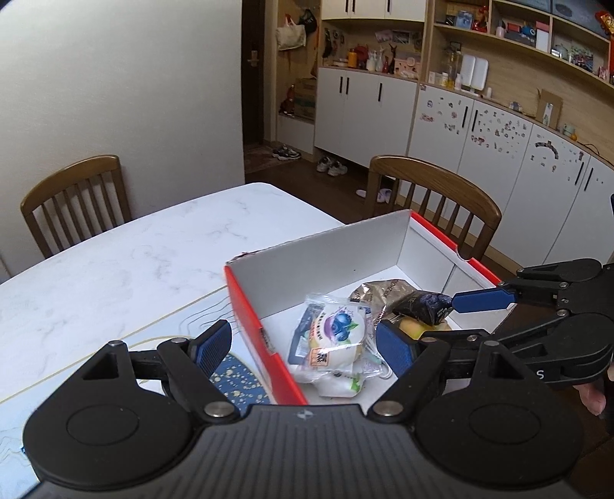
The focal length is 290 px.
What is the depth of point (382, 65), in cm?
200.1
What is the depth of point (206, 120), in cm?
112.2
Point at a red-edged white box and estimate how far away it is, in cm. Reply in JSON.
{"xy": [330, 246], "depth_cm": 36.3}
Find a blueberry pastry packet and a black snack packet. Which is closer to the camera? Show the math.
Blueberry pastry packet: pixel (336, 330), depth ≈ 26.7 cm
Black snack packet: pixel (422, 303), depth ≈ 30.1 cm
Compare the depths: 26.7 < 30.1
Answer: blueberry pastry packet
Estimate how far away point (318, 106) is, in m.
2.369
